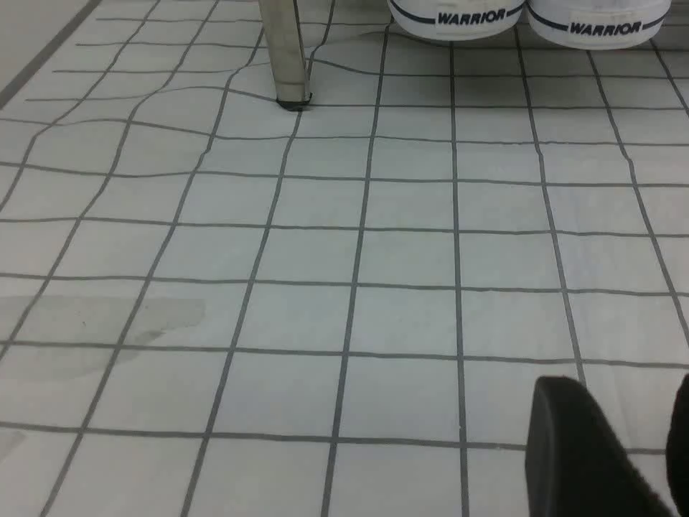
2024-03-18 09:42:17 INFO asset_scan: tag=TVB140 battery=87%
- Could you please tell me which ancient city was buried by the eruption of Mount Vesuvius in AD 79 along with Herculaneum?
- Pompeii
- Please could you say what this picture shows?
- The picture shows a pale surface with a dark grid, a metal leg standing near the top, two white rounded objects labelled "WARRIOR" at the upper right, and black gripper parts at the lower right.
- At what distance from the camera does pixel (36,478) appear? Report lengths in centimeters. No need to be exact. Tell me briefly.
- The range from the camera to pixel (36,478) is 24 cm.
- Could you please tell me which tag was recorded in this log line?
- The recorded tag was TVB140.
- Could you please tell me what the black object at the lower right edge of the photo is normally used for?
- It appears to be part of the gripper, which is normally used for grasping and holding things.
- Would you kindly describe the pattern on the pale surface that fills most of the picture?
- It has a grid of dark lines that divides it into light squares.
